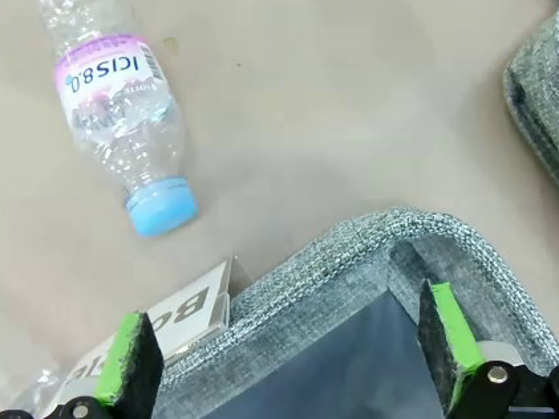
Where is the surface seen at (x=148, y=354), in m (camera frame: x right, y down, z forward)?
(-0.037, 0.041, 0.129)

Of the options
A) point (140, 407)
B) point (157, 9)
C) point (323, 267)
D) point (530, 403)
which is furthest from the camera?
point (157, 9)

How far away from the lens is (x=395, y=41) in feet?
0.805

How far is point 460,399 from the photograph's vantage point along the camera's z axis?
87 millimetres

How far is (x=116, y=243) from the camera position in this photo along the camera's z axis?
259 millimetres

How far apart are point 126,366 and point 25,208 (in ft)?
0.650

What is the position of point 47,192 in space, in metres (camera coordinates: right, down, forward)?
(-0.139, -0.009, 0.266)

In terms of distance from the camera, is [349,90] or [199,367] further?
[349,90]

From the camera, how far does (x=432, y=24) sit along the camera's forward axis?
243mm

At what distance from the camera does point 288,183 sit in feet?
0.818

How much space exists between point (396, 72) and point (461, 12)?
0.178 ft

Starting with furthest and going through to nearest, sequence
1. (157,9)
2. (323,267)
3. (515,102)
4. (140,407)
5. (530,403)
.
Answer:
(157,9)
(515,102)
(323,267)
(140,407)
(530,403)

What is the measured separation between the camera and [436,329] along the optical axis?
122mm

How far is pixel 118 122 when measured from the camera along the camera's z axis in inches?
8.46

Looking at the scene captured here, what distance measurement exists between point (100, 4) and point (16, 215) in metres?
0.138

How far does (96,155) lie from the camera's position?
0.717 ft

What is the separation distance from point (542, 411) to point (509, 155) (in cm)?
18.0

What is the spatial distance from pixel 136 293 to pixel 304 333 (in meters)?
0.095

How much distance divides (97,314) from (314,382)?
0.416 ft

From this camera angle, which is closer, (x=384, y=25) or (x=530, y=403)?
(x=530, y=403)

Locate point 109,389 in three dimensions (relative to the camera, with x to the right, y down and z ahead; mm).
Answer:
(-39, 43, 103)

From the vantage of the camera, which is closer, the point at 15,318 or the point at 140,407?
the point at 140,407

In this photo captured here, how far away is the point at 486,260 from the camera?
0.159 meters
